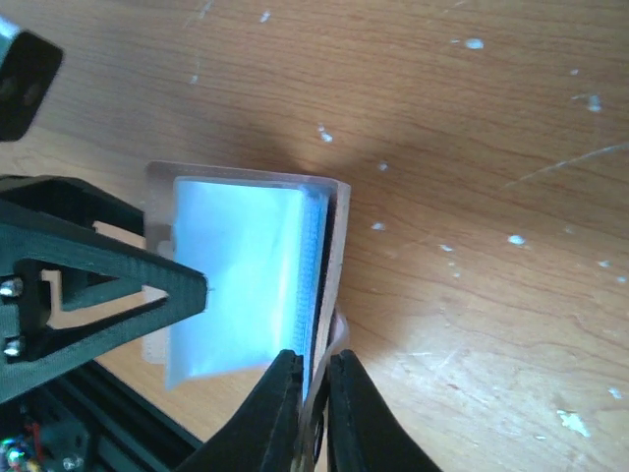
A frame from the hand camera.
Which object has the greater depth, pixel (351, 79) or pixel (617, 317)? Pixel (351, 79)
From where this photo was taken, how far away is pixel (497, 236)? 15.6 cm
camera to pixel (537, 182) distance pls 14.8 cm
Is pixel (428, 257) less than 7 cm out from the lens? No
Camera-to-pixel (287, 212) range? 18.6 cm
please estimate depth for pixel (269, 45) 19.4 cm
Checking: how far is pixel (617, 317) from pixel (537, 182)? 5.7 cm
